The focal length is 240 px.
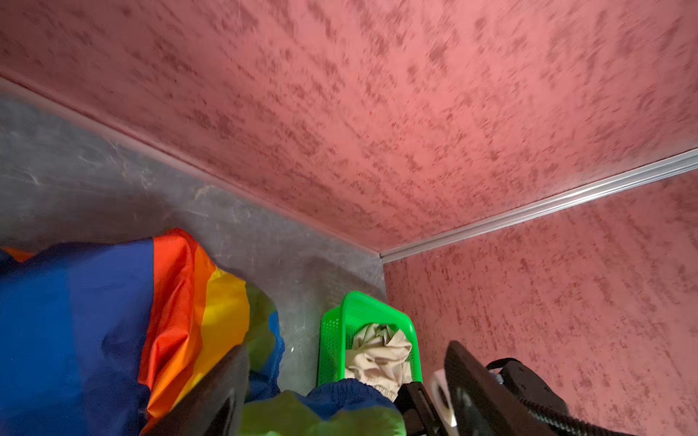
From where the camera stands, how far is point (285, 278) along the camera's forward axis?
21.81 inches

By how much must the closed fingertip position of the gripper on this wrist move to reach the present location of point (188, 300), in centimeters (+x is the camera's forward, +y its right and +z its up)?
(21.1, -19.6, -4.7)

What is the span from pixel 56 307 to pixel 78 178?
0.608ft

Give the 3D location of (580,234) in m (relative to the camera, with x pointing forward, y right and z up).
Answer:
(0.676, 0.648, -0.046)

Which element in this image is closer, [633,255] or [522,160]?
[522,160]

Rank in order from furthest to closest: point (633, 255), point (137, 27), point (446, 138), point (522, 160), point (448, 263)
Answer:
point (448, 263) > point (633, 255) > point (522, 160) > point (446, 138) > point (137, 27)

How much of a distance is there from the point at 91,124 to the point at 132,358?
1.039 ft

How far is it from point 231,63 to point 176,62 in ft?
0.219

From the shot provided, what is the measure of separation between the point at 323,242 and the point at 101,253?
492 millimetres

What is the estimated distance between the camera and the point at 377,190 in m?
0.593

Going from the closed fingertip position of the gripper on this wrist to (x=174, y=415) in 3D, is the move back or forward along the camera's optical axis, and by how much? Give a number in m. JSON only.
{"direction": "back", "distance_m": 0.031}

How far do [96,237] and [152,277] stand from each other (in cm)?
11.2

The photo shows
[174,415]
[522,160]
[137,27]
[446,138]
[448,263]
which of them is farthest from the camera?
[448,263]

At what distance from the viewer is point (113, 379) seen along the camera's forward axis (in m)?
0.251

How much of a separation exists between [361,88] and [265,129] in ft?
0.560

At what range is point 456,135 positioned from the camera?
0.453 m

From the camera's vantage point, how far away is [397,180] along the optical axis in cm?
56.3

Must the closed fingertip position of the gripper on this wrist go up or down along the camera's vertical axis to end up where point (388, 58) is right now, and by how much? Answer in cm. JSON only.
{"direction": "up", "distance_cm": 24.5}

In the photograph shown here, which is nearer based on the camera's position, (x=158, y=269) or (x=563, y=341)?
(x=158, y=269)

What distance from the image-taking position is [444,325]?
81.3 cm

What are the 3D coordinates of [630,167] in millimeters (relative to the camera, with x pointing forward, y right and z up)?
(616, 717, 115)

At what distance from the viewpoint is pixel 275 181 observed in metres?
0.537

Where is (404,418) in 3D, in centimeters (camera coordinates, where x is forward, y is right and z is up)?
(25.5, 6.0, -19.7)

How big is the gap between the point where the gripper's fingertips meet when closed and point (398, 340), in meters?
0.698

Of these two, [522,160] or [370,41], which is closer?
[370,41]

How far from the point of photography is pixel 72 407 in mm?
227

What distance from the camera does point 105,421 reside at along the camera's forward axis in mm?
237
